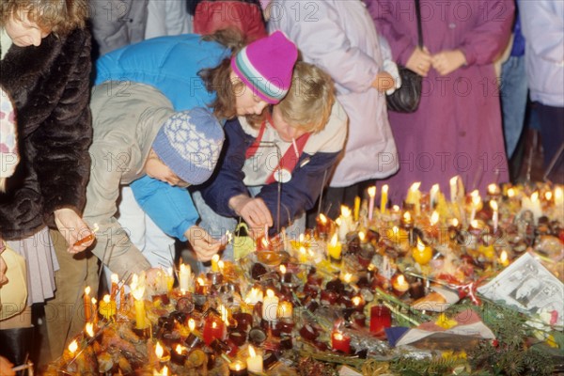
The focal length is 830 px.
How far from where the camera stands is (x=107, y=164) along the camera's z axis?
3277 millimetres

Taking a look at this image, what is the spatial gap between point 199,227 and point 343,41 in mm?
1310

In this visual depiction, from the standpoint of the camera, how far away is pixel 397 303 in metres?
3.19

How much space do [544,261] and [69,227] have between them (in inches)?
78.5

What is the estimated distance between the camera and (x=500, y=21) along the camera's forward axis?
189 inches

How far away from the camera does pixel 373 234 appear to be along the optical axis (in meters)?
3.59

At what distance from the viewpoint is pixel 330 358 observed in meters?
2.75

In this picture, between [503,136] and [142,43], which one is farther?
[503,136]

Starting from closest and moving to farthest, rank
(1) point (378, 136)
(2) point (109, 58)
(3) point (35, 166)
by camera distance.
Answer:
1. (3) point (35, 166)
2. (2) point (109, 58)
3. (1) point (378, 136)

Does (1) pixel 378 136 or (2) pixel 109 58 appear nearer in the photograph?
(2) pixel 109 58

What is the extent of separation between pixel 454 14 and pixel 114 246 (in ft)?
8.10

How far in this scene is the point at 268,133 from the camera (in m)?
3.98

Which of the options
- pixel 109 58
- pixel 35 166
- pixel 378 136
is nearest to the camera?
pixel 35 166

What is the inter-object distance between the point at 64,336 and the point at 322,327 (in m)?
1.23

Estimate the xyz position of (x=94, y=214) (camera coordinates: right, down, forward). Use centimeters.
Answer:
(-75, 11, 330)

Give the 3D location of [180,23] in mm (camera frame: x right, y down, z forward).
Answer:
(-568, -921, 4656)

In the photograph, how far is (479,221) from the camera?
3.81m

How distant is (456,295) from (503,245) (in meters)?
0.54

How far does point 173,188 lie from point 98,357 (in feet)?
4.15

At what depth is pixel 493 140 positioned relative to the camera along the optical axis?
16.3ft

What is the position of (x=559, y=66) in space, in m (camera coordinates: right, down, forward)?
(1.65, -0.72, 4.91)

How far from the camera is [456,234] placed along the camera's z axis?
12.1ft

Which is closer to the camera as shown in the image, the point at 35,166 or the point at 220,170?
the point at 35,166
